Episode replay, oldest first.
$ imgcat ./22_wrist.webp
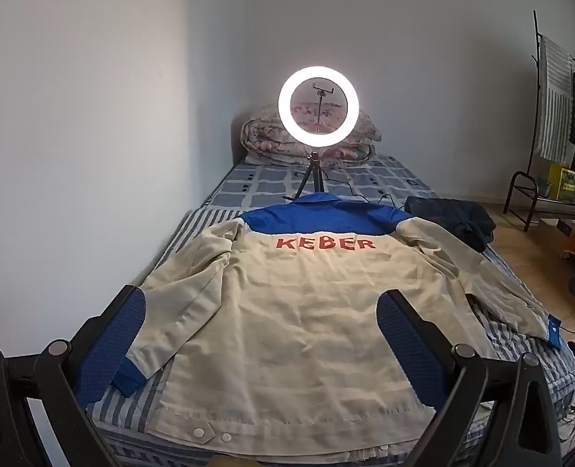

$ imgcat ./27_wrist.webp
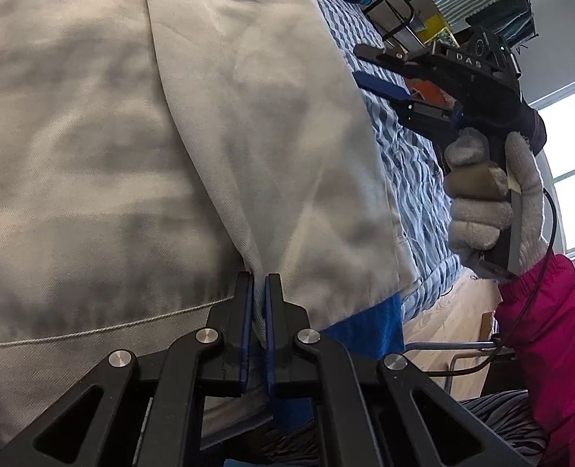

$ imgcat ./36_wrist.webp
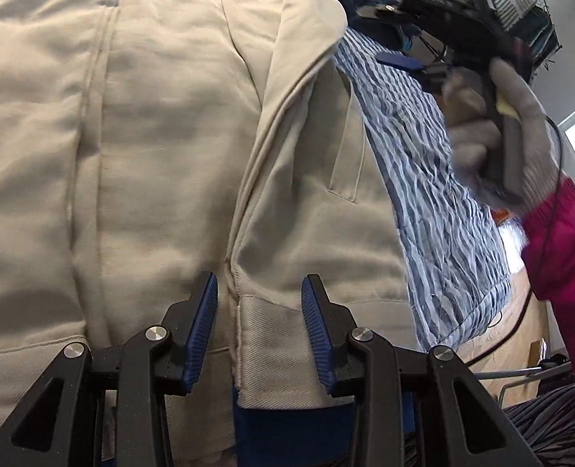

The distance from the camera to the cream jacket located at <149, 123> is 132 mm.
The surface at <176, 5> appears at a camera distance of 187 mm.
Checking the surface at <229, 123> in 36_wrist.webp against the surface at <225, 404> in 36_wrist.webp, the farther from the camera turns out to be the surface at <229, 123> in 36_wrist.webp.
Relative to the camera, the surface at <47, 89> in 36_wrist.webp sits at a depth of 95 mm.
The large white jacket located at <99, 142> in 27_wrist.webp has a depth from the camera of 95 mm.
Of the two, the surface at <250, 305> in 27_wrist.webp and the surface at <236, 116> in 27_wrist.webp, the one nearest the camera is the surface at <250, 305> in 27_wrist.webp.
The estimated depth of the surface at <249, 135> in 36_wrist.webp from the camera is 167 mm.
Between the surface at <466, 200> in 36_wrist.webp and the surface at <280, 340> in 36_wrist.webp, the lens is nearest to the surface at <280, 340> in 36_wrist.webp.
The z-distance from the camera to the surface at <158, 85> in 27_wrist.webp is 118 mm.
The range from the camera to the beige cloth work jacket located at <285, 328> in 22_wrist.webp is 495 mm.
